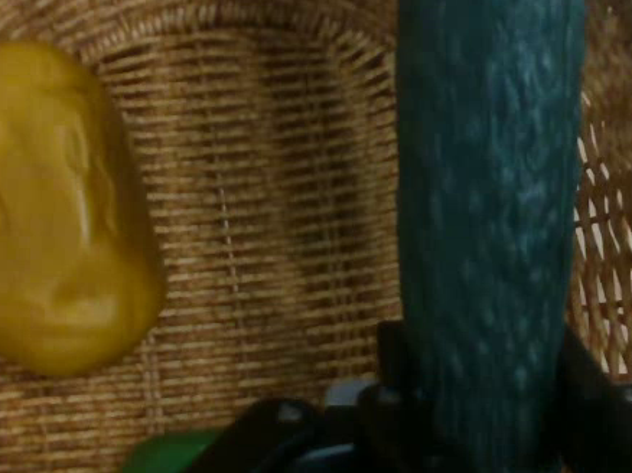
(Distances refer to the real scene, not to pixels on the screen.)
how far pixel x=374, y=31 from pixel x=452, y=326
Round it. 14 cm
Any idea how far pixel x=308, y=140 is from pixel x=221, y=149? Round it. 3 cm
Give the 3D distance separating pixel x=18, y=230 and pixel x=619, y=241. Round it. 15 cm
Find the depth of pixel x=452, y=326. Round it. 15 cm
Depth estimate for pixel x=308, y=140, please. Round it. 27 cm
